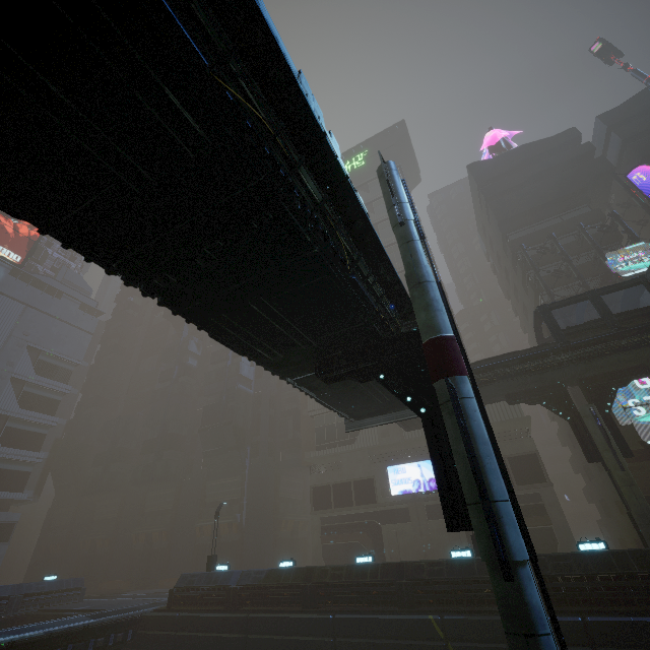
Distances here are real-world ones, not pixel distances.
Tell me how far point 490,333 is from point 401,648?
71611mm

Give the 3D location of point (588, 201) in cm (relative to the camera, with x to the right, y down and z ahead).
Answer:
(2859, -1338, 3525)

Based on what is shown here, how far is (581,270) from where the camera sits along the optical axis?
31.9 meters

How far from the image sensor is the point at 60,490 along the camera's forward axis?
5669cm

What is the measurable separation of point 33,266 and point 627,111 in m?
115

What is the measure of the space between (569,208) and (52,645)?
184 ft

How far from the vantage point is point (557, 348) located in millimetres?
19391

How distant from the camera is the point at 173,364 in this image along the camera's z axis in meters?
58.1

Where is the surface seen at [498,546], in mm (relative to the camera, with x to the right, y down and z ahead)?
(2905, 3723, 5453)

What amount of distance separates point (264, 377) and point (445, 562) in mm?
36099

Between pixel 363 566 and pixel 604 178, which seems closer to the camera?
pixel 363 566

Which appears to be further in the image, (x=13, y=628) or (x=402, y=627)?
(x=13, y=628)

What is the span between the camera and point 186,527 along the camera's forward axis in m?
43.4

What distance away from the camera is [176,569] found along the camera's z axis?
4112cm

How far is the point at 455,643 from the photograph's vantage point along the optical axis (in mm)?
15359

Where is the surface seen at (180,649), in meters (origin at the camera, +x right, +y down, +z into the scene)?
(-9.46, 21.22, 21.25)

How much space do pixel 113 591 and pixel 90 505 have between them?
18.5m

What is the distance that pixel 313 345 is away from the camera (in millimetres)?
9898

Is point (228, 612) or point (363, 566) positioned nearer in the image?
point (363, 566)

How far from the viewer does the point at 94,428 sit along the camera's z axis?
203ft

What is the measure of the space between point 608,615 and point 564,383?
12361 millimetres

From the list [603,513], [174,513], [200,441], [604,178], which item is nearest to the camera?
[603,513]

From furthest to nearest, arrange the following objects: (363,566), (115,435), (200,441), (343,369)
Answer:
1. (115,435)
2. (200,441)
3. (363,566)
4. (343,369)
